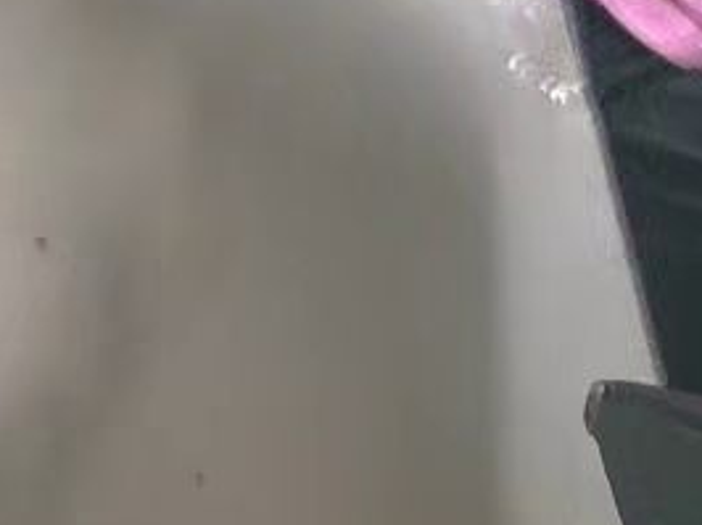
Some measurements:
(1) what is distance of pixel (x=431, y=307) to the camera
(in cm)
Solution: 22.2 cm
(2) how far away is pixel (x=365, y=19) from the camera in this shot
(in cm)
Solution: 28.9 cm
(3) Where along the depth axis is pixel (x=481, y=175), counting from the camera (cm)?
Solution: 26.6 cm
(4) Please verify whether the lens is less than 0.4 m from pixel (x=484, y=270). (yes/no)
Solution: Yes
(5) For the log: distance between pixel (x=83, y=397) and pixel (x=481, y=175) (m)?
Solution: 0.134 m
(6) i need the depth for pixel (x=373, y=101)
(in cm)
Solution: 26.5 cm
